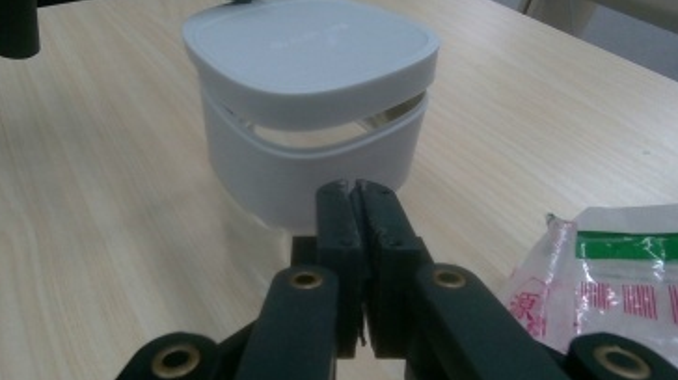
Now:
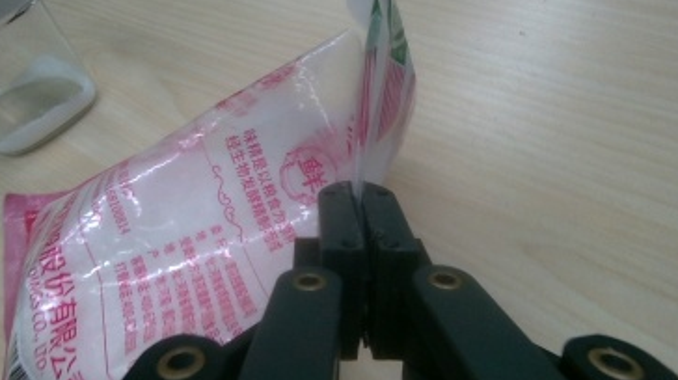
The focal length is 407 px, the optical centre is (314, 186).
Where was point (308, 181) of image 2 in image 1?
out of view
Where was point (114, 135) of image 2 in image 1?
hidden
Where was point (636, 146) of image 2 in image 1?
out of view
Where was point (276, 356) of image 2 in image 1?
on the gripper
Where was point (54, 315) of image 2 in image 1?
out of view
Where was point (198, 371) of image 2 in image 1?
on the gripper
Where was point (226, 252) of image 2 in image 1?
out of view
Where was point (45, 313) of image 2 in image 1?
out of view
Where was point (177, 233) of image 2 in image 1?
out of view
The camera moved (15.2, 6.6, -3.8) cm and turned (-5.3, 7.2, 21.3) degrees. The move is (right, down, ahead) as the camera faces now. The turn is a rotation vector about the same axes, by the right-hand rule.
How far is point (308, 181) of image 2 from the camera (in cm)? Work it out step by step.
In image 1: out of view, so can't triangulate
Depth by eye ≈ 13.5 cm
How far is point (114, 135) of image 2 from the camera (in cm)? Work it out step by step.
In image 1: hidden, so can't triangulate
Depth by eye ≈ 23.9 cm
